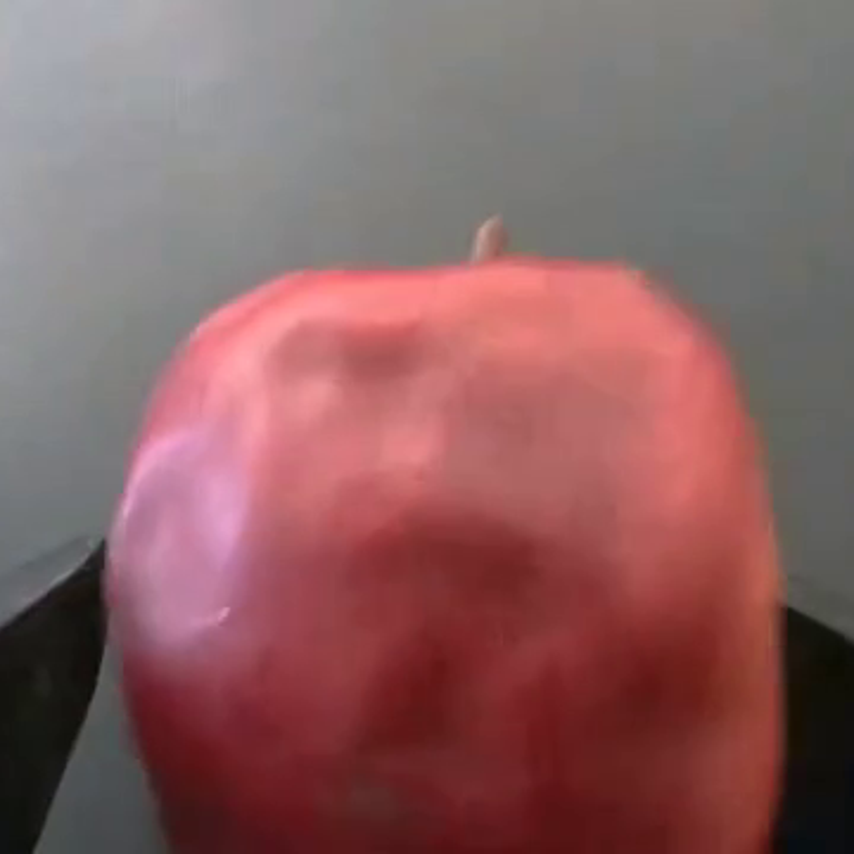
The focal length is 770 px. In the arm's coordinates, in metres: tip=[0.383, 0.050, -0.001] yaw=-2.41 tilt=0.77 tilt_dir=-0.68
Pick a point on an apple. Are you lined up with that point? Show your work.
Apple: pixel (451, 558)
Where the gripper would land if lowered vertically: (391, 568)
Offset right in the picture: about 0.008 m
Offset up in the picture: about -0.009 m
Picture right, in the arm's axes = (cos(yaw), sin(yaw)) = (cos(-2.41), sin(-2.41)) = (-0.744, -0.668)
Picture up, in the arm's axes = (-sin(yaw), cos(yaw)) = (0.668, -0.744)
Move = offset right * picture right + offset up * picture up = 0.008 * (-0.744, -0.668) + (-0.009) * (0.668, -0.744) = (-0.012, 0.001) m
Goal = tip + move = (0.383, 0.050) + (-0.012, 0.001) = (0.371, 0.051) m
Length of the move = sqrt((-0.012)^2 + 0.001^2) = 0.012 m
Lined up (within 0.02 m)? 0.012 < 0.02, so yes
